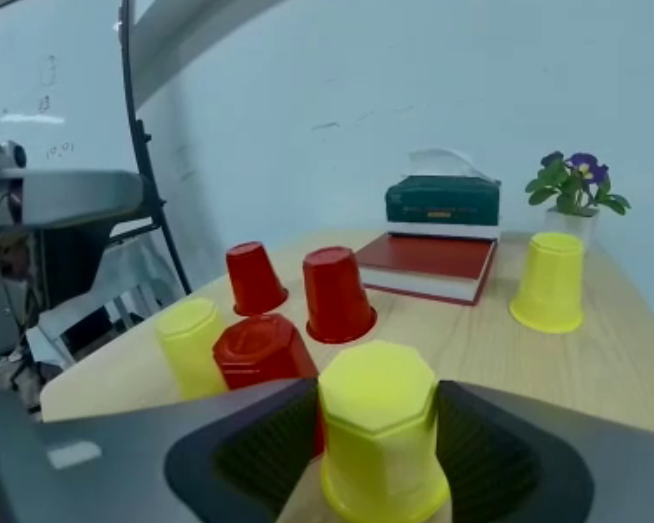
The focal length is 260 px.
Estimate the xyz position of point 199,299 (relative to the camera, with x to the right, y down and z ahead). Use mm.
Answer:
(-101, 30, 203)

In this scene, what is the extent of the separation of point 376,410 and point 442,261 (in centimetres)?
23.3

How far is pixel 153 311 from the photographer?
1.266 m

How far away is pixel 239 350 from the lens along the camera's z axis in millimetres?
132

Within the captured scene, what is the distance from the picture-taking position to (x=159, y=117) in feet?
2.939

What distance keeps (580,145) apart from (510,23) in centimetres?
24.9

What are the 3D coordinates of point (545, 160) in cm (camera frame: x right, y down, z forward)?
(29.6, -14.2, 27.0)

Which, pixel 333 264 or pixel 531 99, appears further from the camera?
pixel 531 99

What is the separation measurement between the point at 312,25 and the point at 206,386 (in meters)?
0.680

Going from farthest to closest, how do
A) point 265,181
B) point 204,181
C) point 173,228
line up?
point 173,228 → point 204,181 → point 265,181

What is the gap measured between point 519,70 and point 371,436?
542mm

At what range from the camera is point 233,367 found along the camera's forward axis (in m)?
0.125

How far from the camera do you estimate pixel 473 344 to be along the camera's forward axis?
0.193 m

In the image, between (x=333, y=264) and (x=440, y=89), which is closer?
(x=333, y=264)

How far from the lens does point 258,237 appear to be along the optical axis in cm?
80.9

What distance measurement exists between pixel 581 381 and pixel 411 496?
0.147 metres

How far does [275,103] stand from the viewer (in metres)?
0.599

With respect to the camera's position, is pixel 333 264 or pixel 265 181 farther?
pixel 265 181

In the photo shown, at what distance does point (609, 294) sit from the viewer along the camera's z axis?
18.2cm

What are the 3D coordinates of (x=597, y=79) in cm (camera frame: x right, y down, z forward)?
(43.0, -30.9, 23.3)

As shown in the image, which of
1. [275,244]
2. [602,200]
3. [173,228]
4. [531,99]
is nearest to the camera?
[602,200]

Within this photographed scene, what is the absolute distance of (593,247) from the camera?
0.903ft

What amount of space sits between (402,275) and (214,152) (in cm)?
75.2
